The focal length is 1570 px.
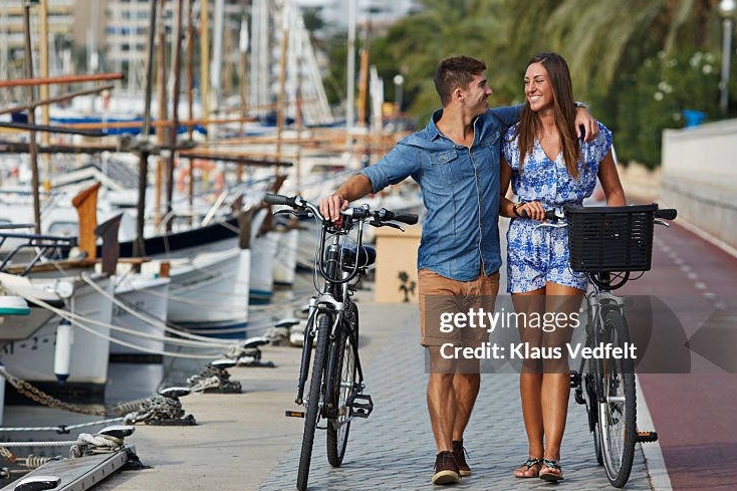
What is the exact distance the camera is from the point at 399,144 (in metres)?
8.12

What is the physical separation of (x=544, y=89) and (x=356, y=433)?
280 centimetres

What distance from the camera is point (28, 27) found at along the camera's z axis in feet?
75.3

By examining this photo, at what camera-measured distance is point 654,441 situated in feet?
27.5

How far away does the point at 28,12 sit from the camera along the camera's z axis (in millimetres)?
23438

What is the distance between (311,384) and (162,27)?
77.0 ft

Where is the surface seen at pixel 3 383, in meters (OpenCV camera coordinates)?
(-3.38, 1.27, 14.50)

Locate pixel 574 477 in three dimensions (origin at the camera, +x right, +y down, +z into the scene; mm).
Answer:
(1085, 1220, 8344)

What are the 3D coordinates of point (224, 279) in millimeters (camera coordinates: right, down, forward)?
(-2286, 542, 24942)

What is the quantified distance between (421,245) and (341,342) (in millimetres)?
659

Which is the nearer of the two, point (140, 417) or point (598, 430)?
point (598, 430)

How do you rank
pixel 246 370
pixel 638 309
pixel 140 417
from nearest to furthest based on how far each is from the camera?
1. pixel 140 417
2. pixel 246 370
3. pixel 638 309

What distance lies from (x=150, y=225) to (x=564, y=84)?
21.5 metres

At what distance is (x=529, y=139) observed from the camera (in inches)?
316

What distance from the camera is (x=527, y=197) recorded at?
26.4 ft

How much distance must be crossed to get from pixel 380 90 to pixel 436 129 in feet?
172

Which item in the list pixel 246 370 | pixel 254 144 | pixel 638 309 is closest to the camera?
pixel 246 370

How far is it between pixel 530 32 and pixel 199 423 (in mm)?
36932

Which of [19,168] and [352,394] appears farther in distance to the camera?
[19,168]

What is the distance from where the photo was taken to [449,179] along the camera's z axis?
7940mm

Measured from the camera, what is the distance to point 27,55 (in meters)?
23.1

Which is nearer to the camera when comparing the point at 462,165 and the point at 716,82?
the point at 462,165

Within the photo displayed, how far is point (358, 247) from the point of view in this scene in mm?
7944
